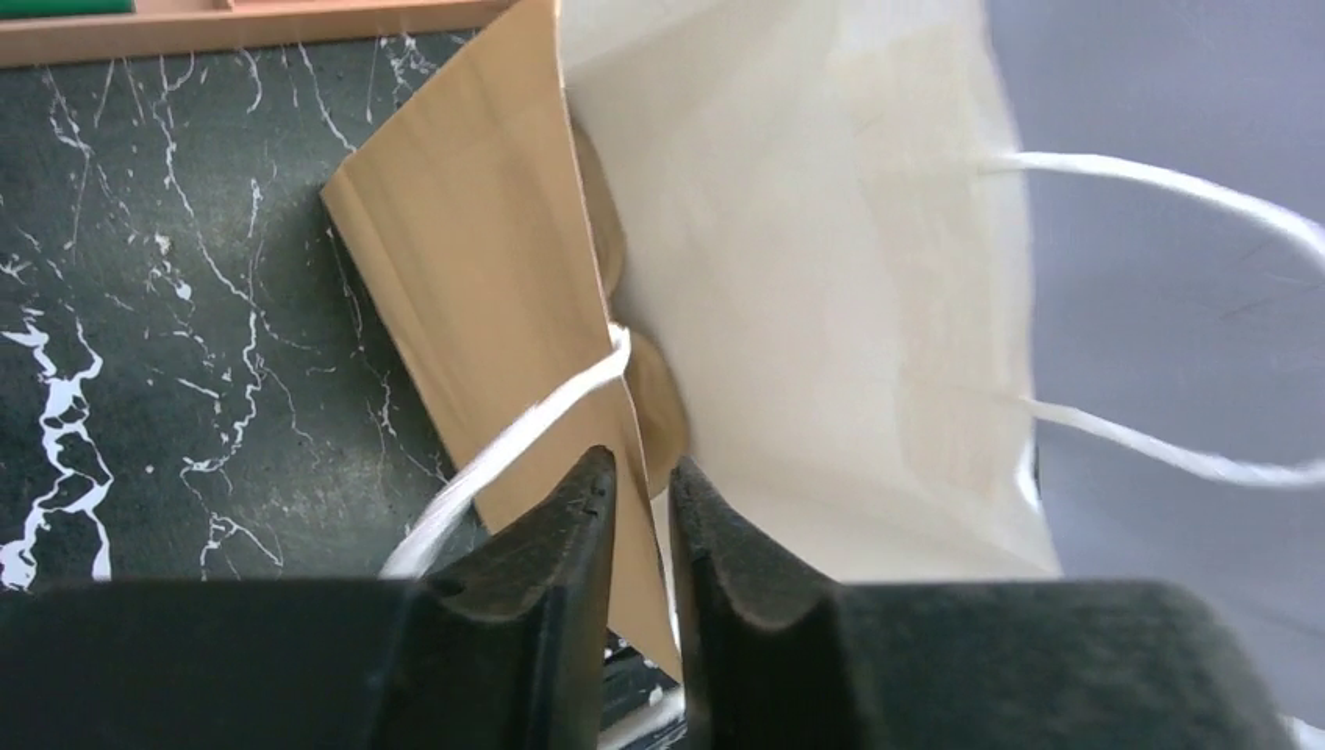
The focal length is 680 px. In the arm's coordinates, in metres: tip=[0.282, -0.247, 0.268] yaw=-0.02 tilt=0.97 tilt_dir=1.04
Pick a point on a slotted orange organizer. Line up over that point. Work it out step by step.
Slotted orange organizer: pixel (85, 46)
Spot straight below the gripper: (369, 386)
Offset right in the image ≈ -0.108 m
Offset up in the image ≈ 0.141 m
Image right, in the arm's axes = (cos(yaw), sin(yaw)) = (cos(-0.02), sin(-0.02)) = (1.000, -0.020)
Image up, in the arm's axes = (-sin(yaw), cos(yaw)) = (0.020, 1.000)
Move = offset right × image right + offset up × image up = -0.108 × (1.000, -0.020) + 0.141 × (0.020, 1.000) = (-0.105, 0.143) m
Goal = tip + move = (0.282, -0.247) + (-0.105, 0.143) = (0.177, -0.104) m
Length of the move = √((-0.105)² + 0.143²) = 0.177 m
Already lined up (within 0.02 m)? 0.177 ≥ 0.02, so no
